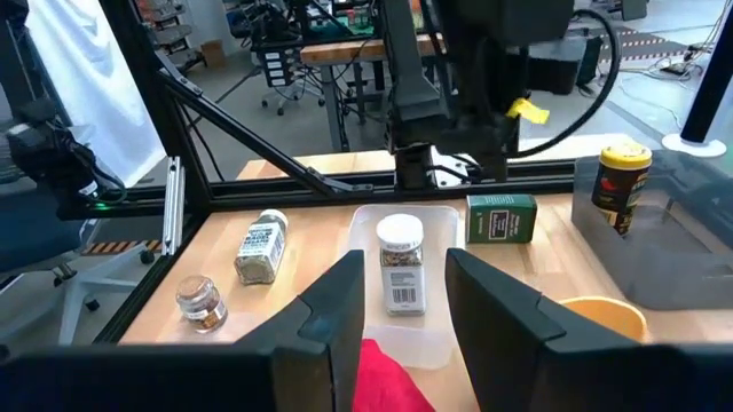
If the yellow-capped brown bottle @ column 619, row 187 were moved to the other side of the white-capped jar, which way would it travel in the picture, left or right? left
To line the yellow-capped brown bottle @ column 619, row 187 up vertically with the white-capped jar in the picture, must the yellow-capped brown bottle @ column 619, row 187 slide to the right? no
